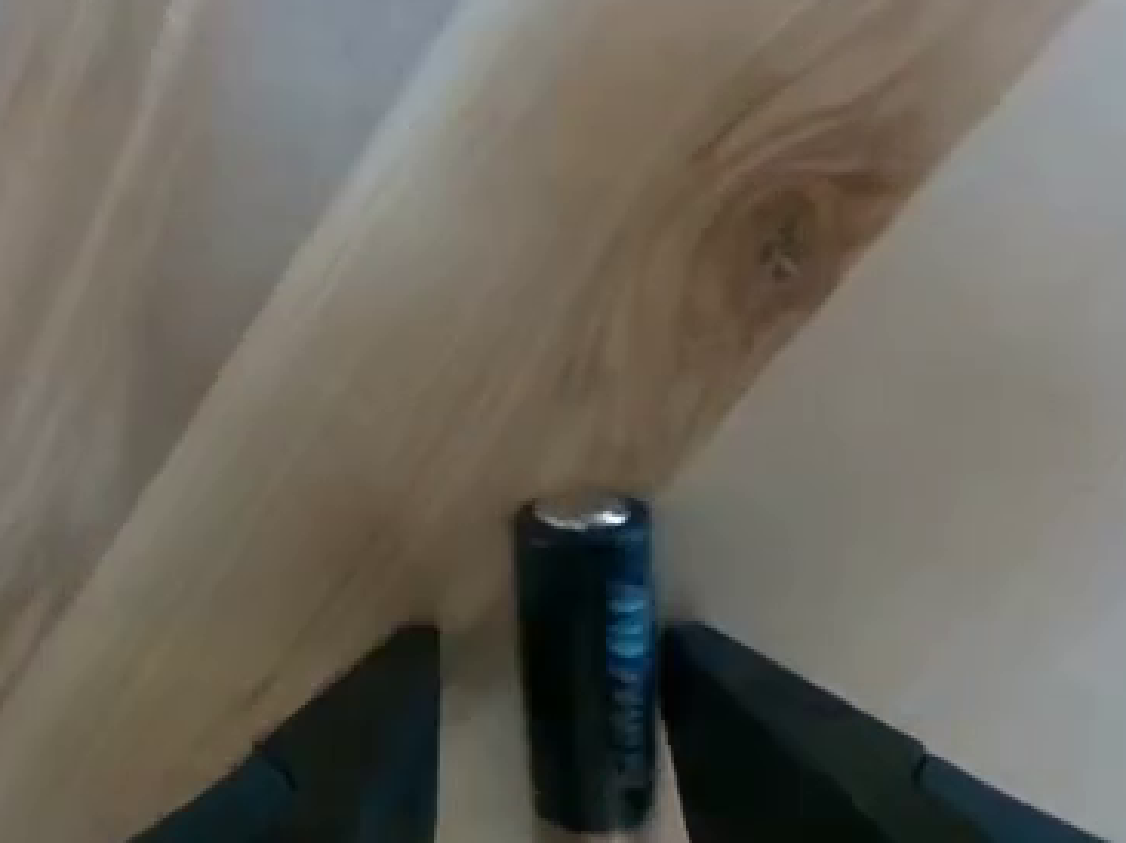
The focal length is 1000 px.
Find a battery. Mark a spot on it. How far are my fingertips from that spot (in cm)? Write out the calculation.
Where the fingertips would meet: at (560, 669), depth ~ 11.0 cm
Battery: at (586, 576), depth ~ 9.7 cm
Ahead = object depth - fingertip depth = 9.7 - 11.0 = -1.3 cm
Right of the fingertips ~ 0.1 cm
Down from the fingertips ~ -1.1 cm
Straight-line distance = sqrt(ahead**2 + right**2 + down**2) = sqrt((-1.3)**2 + 0.1**2 + (-1.1)**2) = 1.7 cm
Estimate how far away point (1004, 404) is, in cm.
9.5
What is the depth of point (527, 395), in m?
0.099
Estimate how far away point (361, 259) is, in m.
0.095
